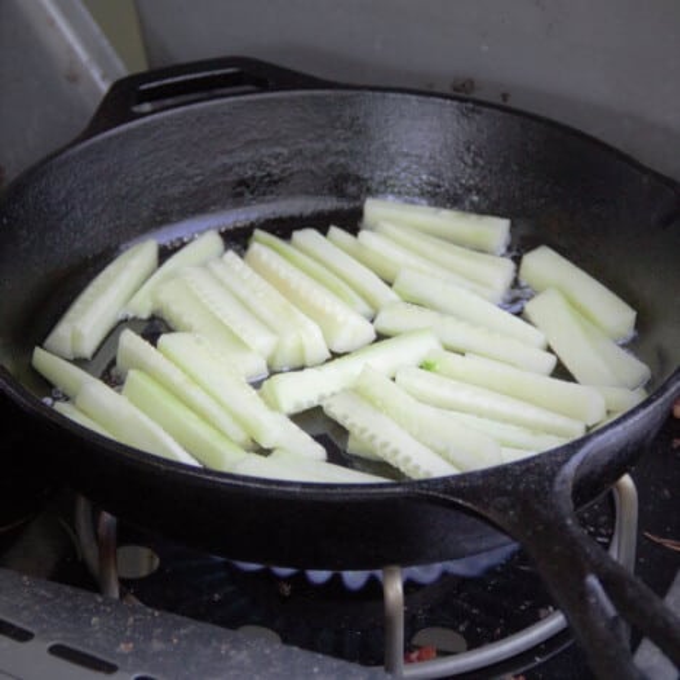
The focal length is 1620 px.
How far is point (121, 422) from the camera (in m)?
0.596
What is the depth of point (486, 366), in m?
0.631
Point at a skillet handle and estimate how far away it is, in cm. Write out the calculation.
Pixel: (189, 89)
Edge pixels: (99, 106), (323, 80)
Apparent span = sqrt((323 - 99)**2 + (106 - 80)**2) = 226 px
True span ~ 10.1 cm
Depth = focal length * true span / apparent span = 1620 * 10.1 / 226 = 72.4 cm
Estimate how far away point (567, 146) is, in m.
0.695
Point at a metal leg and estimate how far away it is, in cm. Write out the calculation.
Pixel: (98, 547)
Edge pixels: (82, 496), (116, 599)
Apparent span = sqrt((116 - 82)**2 + (599 - 496)**2) = 108 px
True span ~ 3.9 cm
Depth = focal length * true span / apparent span = 1620 * 3.9 / 108 = 58.5 cm
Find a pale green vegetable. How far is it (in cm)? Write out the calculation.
Pixel: (484, 403)
Edge pixels: (395, 377), (584, 432)
Apparent span = sqrt((584 - 395)**2 + (432 - 377)**2) = 197 px
True span ~ 7.5 cm
Depth = focal length * true span / apparent span = 1620 * 7.5 / 197 = 61.7 cm
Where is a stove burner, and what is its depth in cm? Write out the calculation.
Pixel: (409, 573)
Edge pixels: (234, 564), (516, 549)
Apparent span = sqrt((516 - 234)**2 + (564 - 549)**2) = 282 px
True span ~ 10.4 cm
Depth = focal length * true span / apparent span = 1620 * 10.4 / 282 = 59.7 cm
